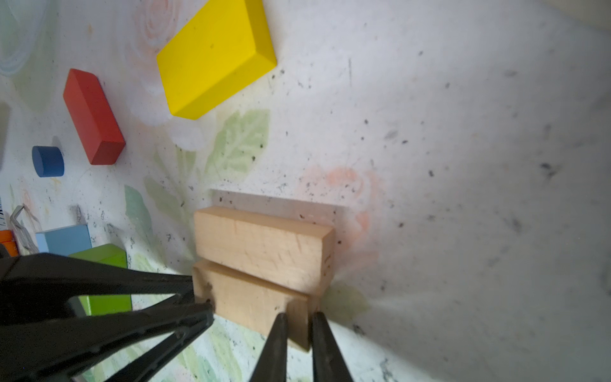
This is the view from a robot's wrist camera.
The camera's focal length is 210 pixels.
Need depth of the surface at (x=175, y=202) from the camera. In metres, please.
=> 0.146
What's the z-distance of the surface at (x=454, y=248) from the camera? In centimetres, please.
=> 7.4
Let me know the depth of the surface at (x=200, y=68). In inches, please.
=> 3.8
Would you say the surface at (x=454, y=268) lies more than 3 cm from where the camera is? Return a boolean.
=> True
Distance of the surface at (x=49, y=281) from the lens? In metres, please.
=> 0.094
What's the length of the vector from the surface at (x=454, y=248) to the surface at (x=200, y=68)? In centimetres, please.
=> 12.4
